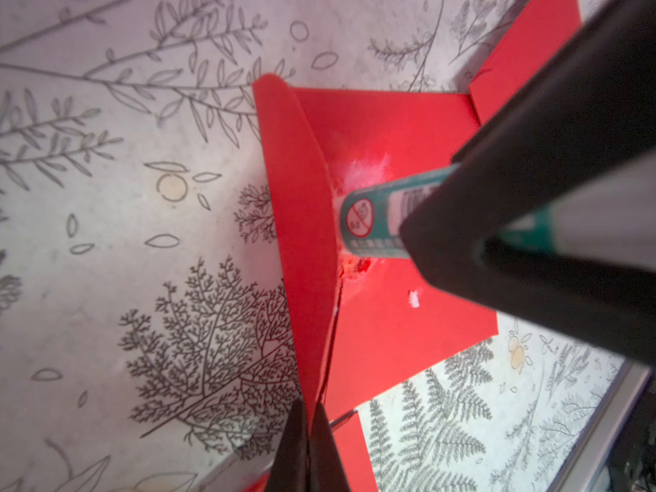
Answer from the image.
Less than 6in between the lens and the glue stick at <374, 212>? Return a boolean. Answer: True
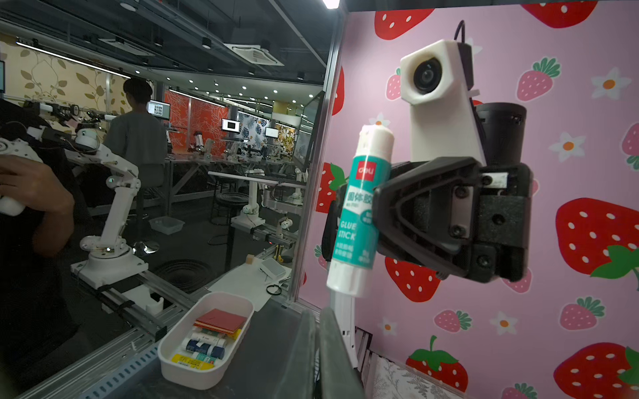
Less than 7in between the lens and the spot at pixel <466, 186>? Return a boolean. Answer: True
